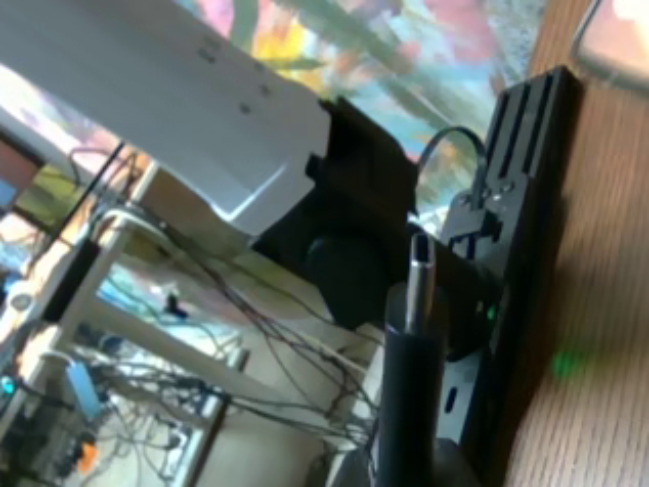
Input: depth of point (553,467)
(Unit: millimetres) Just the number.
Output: 321
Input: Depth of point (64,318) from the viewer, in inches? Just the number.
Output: 54.5
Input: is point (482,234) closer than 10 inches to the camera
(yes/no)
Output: No
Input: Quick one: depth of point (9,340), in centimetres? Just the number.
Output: 154.3
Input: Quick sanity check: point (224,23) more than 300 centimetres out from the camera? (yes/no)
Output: No
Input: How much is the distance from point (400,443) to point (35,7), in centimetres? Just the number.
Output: 23.1
